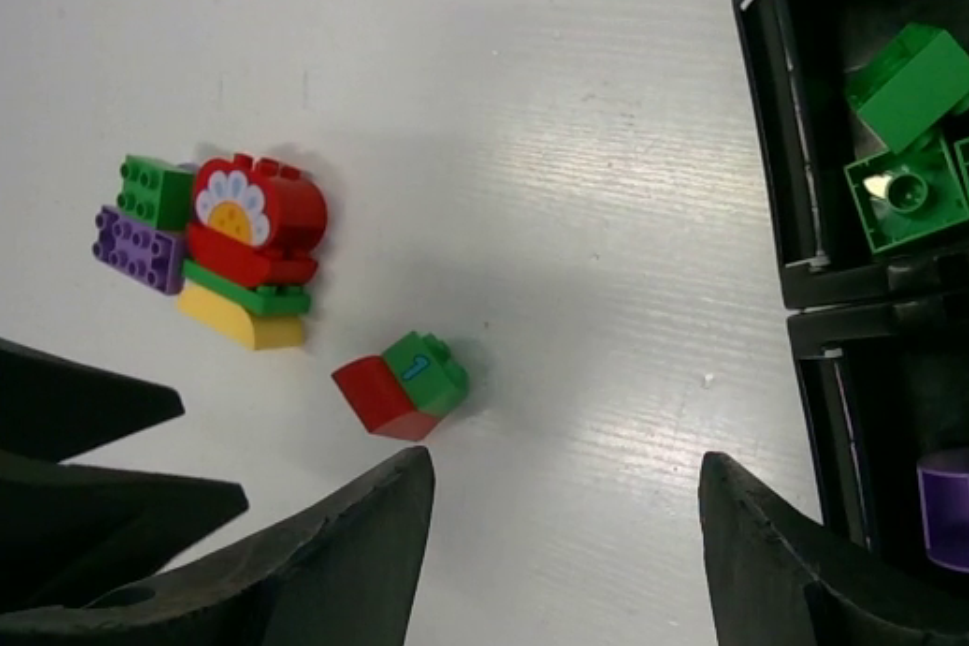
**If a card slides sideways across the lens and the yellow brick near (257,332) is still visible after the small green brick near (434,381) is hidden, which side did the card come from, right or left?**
right

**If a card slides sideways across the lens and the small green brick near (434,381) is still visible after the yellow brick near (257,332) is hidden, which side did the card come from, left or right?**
left

